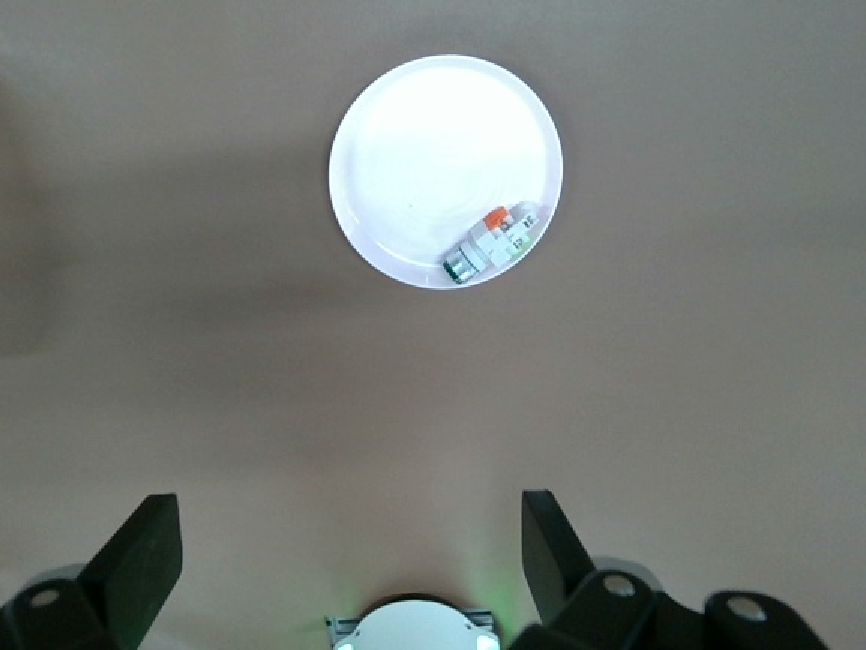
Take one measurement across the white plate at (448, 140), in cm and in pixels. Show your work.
True size ≈ 18.5 cm
Edges: (329, 172), (562, 172)
Size in the image = 562 - 329 = 233 px
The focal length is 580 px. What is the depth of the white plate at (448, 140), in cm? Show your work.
Depth = focal length × true size / size in the image = 580 × 18.5 / 233 = 46.1 cm
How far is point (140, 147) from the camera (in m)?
0.47
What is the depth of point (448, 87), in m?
0.45
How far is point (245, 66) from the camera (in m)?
0.45
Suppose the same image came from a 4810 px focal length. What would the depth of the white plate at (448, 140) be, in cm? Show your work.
Depth = focal length × true size / size in the image = 4810 × 18.5 / 233 = 381.9 cm
